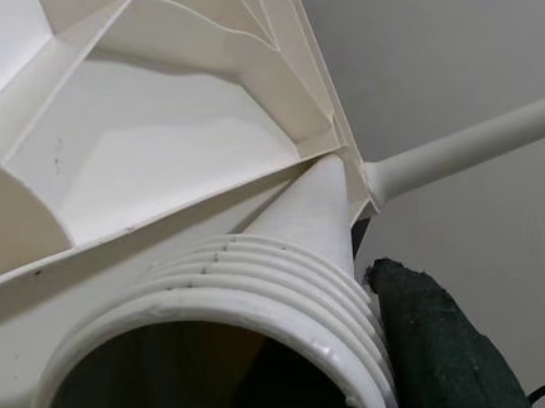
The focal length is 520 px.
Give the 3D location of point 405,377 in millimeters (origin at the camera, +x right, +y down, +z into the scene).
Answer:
(17, 22, 64)

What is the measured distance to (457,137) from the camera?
1.322ft

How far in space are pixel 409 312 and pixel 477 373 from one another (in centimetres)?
1.4

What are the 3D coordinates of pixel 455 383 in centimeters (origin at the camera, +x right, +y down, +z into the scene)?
(2.2, 2.1, 5.9)

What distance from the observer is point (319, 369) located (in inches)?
2.35

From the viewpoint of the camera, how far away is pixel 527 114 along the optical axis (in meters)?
0.383

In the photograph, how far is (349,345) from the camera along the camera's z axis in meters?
0.063

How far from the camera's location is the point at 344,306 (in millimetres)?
70

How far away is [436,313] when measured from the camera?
0.071m

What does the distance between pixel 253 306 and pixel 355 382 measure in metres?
0.015

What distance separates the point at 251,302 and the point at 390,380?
21mm

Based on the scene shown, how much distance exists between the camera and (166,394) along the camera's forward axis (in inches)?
3.76

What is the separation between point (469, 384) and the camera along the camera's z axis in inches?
2.30

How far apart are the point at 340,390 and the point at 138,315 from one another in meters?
0.025

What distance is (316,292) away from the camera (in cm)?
6.6

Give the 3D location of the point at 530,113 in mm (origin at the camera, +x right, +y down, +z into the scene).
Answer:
(196, -70, 382)
